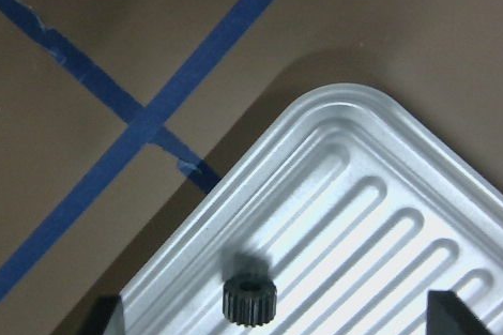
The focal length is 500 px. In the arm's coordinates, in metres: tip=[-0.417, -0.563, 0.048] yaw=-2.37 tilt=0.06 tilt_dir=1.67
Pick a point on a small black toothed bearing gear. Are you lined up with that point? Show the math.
Small black toothed bearing gear: at (248, 291)
Going straight down, the gripper lands at: (268, 249)
Error right in the image ≈ -0.008 m
Error up in the image ≈ -0.014 m
Image right, in the arm's axes = (cos(yaw), sin(yaw)) = (cos(-2.37), sin(-2.37)) = (-0.717, -0.697)
Image up, in the arm's axes = (-sin(yaw), cos(yaw)) = (0.697, -0.717)
Move = error right * image right + error up * image up = -0.008 * (-0.717, -0.697) + (-0.014) * (0.697, -0.717) = (-0.004, 0.016) m
Target = tip + move = (-0.417, -0.563) + (-0.004, 0.016) = (-0.421, -0.547) m
Length of the move = sqrt((-0.004)^2 + 0.016^2) = 0.016 m
Lined up (within 0.02 m)? 0.016 < 0.02, so yes
